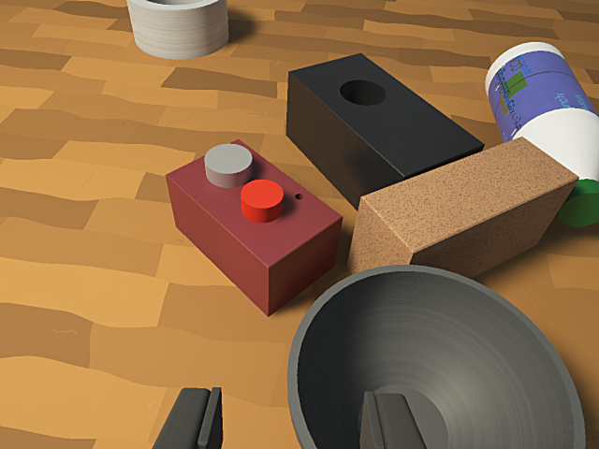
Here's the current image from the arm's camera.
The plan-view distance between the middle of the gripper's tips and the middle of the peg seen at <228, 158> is 7.1 in.
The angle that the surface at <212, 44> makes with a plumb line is 0°.
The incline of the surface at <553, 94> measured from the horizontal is 18°.
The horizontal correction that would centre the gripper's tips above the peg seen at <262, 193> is 5.9 in.
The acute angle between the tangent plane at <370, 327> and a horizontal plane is 55°.
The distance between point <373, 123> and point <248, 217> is 4.3 in.
